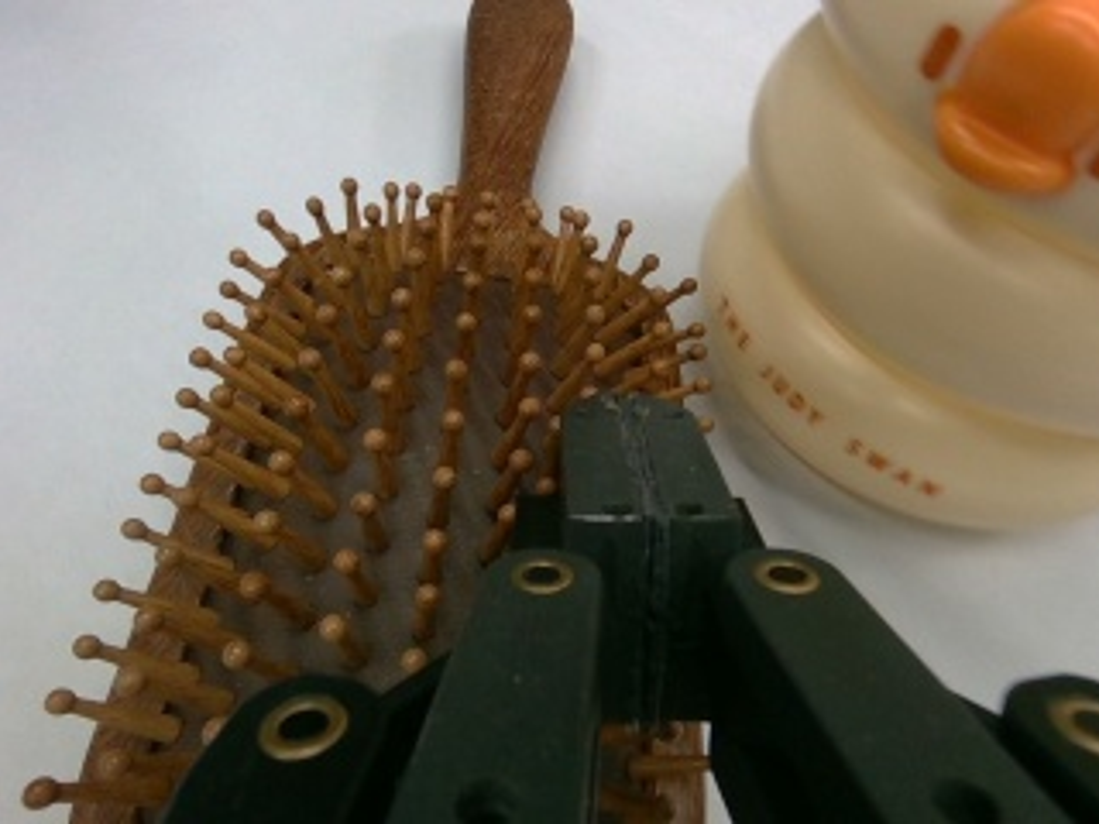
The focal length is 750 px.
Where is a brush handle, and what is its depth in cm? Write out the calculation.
Position in the image: (513, 101)
Edge pixels: (464, 103), (550, 108)
Size in pixels = sqrt((550 - 464)^2 + (108 - 103)^2) = 86 px
True size ≈ 2.2 cm
Depth = focal length * true size / size in pixels = 750 * 2.2 / 86 = 19.2 cm
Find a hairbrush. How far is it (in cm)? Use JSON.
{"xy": [431, 324], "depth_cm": 12.8}
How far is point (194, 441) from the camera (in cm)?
9.7
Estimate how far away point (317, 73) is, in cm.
20.9
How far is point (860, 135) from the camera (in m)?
0.11
